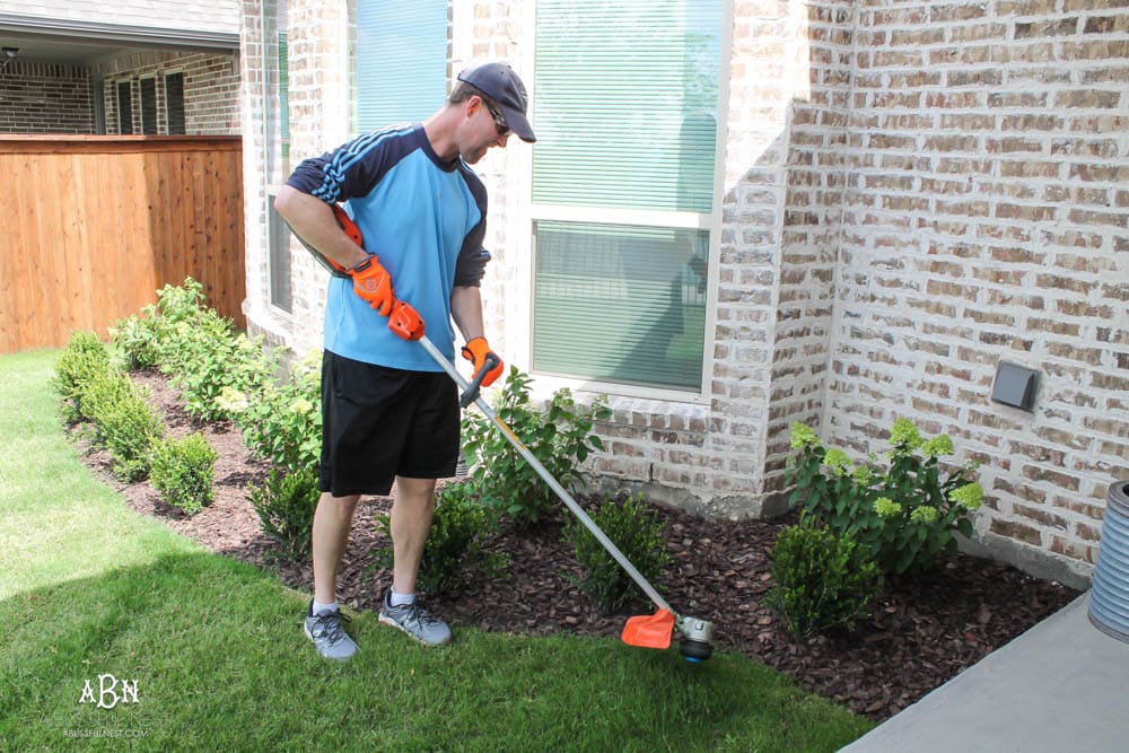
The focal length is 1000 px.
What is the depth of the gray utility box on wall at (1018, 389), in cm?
444.5
